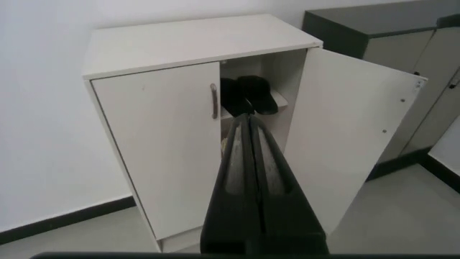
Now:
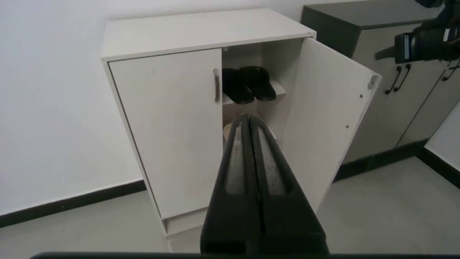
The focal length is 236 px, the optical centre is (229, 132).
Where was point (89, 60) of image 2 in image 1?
[75, 71]
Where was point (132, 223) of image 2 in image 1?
[125, 241]
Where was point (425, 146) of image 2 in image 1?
[429, 153]
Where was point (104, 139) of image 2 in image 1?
[94, 154]
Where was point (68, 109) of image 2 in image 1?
[53, 124]
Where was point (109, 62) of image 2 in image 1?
[92, 80]
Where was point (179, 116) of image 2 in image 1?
[173, 135]
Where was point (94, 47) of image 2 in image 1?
[80, 58]
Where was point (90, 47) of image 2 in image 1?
[75, 57]
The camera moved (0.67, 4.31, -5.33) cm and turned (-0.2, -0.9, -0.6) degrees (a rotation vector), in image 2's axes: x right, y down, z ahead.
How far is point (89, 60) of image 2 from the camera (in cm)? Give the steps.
Match in image 1: (75, 71)
Lens distortion: small
Without the rotation = (75, 71) rotated by (0.2, 0.9, 0.6) degrees = (81, 69)
Parallax in y = 69 − 60 = 9 px, too small to triangulate
Estimated depth ≈ 70.6 cm
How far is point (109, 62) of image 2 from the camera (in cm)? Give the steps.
Match in image 1: (92, 80)
Lens distortion: small
Without the rotation = (92, 80) rotated by (0.2, 0.9, 0.6) degrees = (97, 78)
Parallax in y = 78 − 62 = 16 px
Pixels from centre = 78 − 132 = -54 px
Depth = (focal length × move down − pixels from centre × move ahead) ÷ parallax = (236 × 4.31 − (-54) × (-5.33)) ÷ 16 = (1017.16 − 287.82) ÷ 16 = 729.34 ÷ 16 = 45.6 cm
